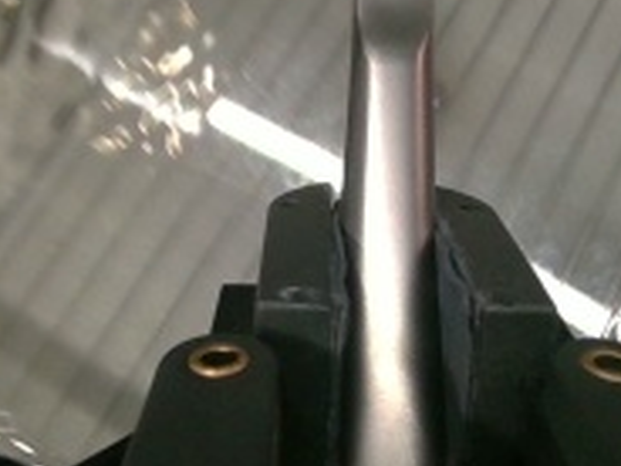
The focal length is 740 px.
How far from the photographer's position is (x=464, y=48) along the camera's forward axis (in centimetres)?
17.9

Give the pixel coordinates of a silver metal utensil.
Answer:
(403, 21)

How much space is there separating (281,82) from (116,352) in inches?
2.93

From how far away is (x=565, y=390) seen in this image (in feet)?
0.224

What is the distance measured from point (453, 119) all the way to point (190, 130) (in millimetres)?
63

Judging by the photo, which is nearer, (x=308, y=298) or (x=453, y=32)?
(x=308, y=298)

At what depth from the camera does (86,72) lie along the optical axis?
180mm

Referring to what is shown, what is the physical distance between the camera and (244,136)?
175mm

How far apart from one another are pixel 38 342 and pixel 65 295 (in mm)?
12

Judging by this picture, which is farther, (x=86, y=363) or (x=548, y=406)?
(x=86, y=363)

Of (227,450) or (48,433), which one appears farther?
(48,433)

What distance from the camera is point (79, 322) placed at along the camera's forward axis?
16.6 cm

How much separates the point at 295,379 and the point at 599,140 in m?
0.122

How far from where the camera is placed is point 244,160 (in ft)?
0.571

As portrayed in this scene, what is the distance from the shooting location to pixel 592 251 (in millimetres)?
166

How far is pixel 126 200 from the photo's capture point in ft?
0.566

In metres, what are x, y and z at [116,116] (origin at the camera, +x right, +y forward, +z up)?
(-0.048, 0.178, 0.029)

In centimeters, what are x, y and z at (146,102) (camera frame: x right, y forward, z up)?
(-4.0, 17.8, 3.2)
